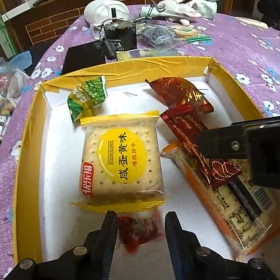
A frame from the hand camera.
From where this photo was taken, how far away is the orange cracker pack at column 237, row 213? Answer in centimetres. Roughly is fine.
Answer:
Its depth is about 12 centimetres.
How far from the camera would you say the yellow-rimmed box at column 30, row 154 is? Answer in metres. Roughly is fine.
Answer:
About 0.15 metres from the camera.
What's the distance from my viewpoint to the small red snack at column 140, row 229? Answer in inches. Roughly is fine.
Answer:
The camera is 5 inches from the small red snack at column 140, row 229.
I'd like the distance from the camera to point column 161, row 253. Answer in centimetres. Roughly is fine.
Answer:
12 centimetres or so.
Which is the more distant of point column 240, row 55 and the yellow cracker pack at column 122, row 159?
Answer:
Point column 240, row 55.
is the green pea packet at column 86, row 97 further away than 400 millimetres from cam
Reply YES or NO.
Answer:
NO
